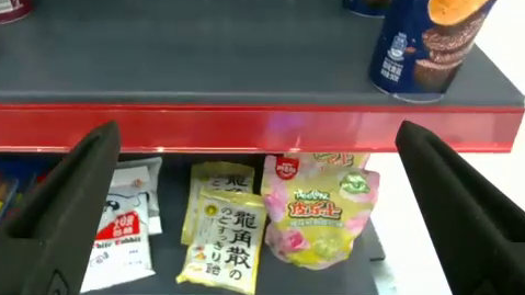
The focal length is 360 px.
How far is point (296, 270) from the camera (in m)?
0.657
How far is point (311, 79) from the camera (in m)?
0.312
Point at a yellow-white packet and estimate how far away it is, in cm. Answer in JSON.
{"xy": [221, 264], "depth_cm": 63.0}
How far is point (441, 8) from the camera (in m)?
0.244
